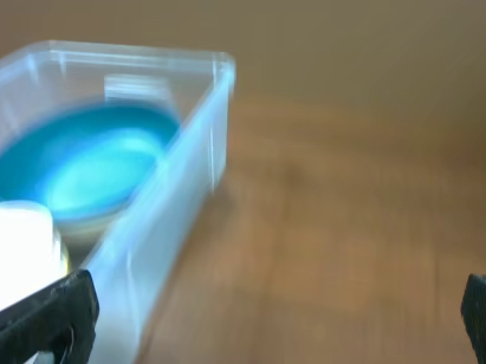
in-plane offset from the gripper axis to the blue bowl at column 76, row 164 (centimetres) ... 26.1 to the left, 13.7 down
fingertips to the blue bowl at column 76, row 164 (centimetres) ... 44.9
